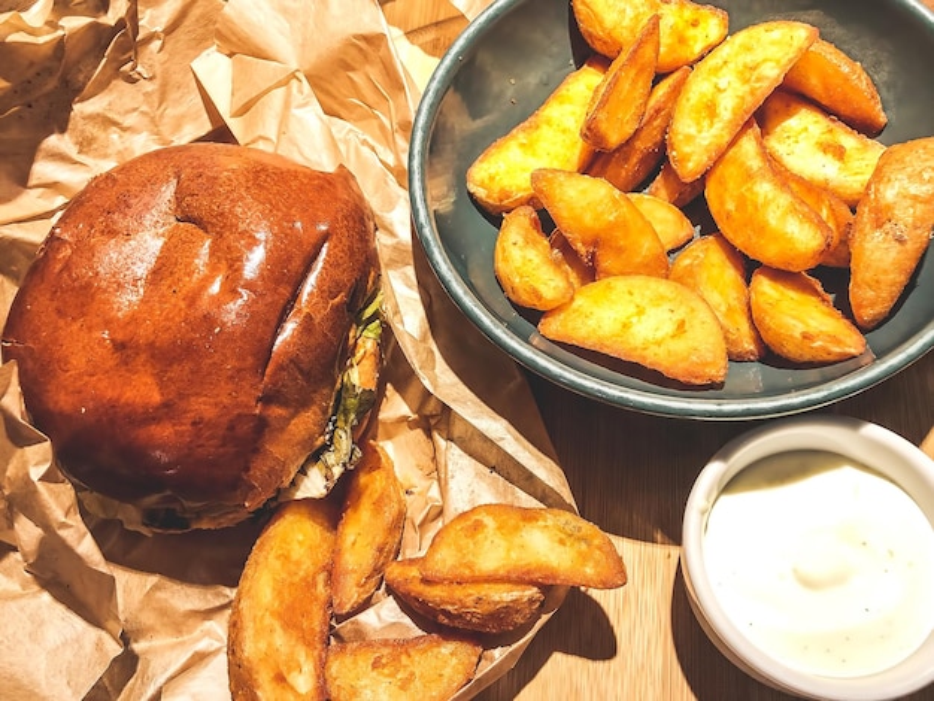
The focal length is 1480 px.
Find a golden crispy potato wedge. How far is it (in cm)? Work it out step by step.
Location: (522, 549)
Edge pixels: (430, 543), (621, 558)
Apparent size = √((621 - 430)² + (558 - 543)²) = 192 px
Actual size ≈ 6.2 cm
Depth = focal length · actual size / apparent size = 1480 · 6.2 / 192 = 47.8 cm
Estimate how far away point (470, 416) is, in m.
0.516
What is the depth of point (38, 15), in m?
0.532
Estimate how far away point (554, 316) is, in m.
0.488
